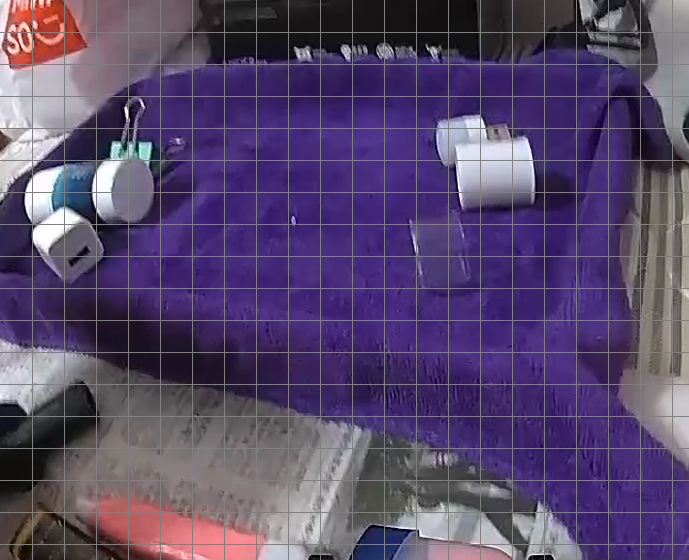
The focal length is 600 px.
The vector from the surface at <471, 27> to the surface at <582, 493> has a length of 32 centimeters.
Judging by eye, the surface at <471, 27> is 36 centimeters from the camera.
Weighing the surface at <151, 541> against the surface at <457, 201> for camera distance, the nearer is the surface at <151, 541>.
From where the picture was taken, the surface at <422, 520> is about 16 centimeters away.
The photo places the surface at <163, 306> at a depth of 20 centimeters.
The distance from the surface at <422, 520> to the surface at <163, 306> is 11 centimeters.
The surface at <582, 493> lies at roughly 13 centimeters from the camera.
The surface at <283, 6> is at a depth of 40 centimeters.
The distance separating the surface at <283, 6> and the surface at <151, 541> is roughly 37 centimeters.
